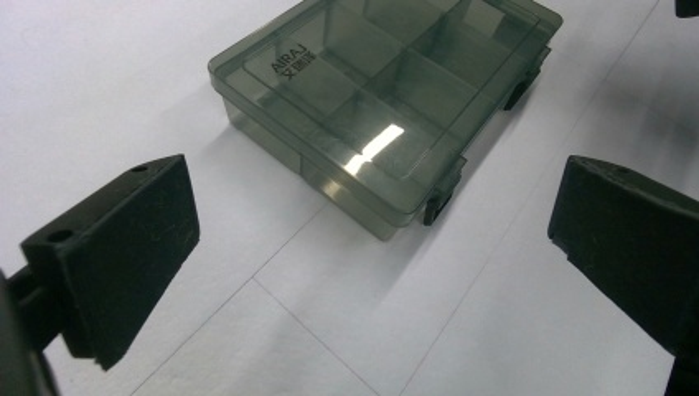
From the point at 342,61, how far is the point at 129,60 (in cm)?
14.6

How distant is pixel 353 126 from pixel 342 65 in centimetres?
10.0

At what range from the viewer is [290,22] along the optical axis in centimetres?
22.2

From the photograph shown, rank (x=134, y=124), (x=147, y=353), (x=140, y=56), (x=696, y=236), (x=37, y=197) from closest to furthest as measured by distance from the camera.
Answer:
(x=696, y=236)
(x=147, y=353)
(x=37, y=197)
(x=134, y=124)
(x=140, y=56)

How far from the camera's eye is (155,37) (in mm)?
254

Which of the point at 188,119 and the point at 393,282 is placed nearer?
the point at 393,282

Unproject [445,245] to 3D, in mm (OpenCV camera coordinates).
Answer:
(56, 27, 208)

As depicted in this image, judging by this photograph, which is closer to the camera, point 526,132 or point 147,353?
point 147,353

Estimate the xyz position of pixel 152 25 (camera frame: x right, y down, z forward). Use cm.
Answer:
(-14.4, -12.6, 25.9)

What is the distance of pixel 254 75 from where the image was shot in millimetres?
192

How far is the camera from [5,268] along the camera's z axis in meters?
0.17

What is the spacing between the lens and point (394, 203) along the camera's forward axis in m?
0.17

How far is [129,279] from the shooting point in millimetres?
67

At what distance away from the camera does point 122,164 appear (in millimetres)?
206

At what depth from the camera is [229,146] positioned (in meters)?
0.22

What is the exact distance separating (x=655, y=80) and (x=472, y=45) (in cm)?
18.8

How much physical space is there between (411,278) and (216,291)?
0.10 metres
